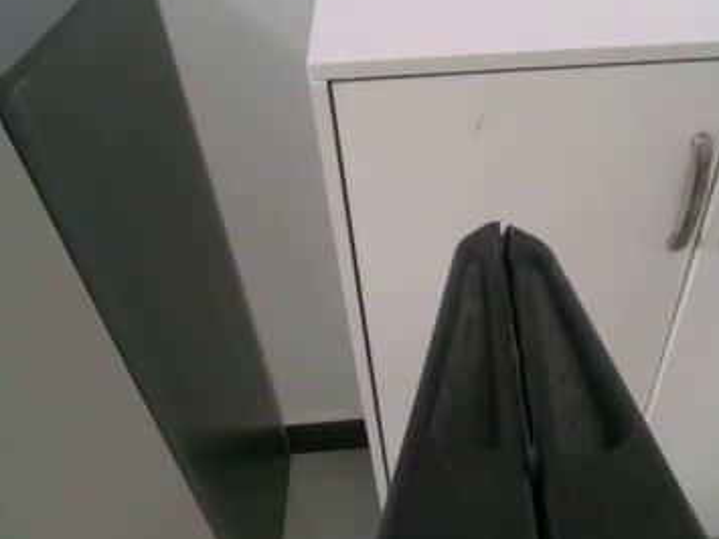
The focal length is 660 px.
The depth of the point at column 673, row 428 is 66.3 centimetres.
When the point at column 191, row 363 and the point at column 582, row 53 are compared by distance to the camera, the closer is the point at column 582, row 53.
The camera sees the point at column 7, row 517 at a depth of 72.7 centimetres.
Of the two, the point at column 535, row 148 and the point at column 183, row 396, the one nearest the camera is the point at column 535, row 148.
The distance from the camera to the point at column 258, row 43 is 68.7 centimetres.
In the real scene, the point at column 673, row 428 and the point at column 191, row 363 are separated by 50.6 centimetres, point to point.
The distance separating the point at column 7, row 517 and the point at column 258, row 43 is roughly 54.6 centimetres.
